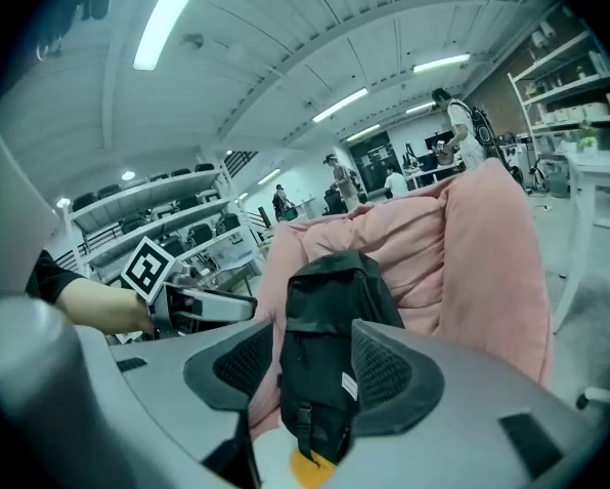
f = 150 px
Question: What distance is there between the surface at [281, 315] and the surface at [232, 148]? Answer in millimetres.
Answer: 3682 millimetres

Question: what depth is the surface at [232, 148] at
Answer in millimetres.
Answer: 2897 millimetres

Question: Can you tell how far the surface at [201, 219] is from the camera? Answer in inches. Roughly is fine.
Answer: 87 inches

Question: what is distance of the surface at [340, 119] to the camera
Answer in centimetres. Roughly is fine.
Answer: 401 centimetres

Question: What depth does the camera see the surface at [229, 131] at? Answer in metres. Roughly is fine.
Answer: 2.36 metres

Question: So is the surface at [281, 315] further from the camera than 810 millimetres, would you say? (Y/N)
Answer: N

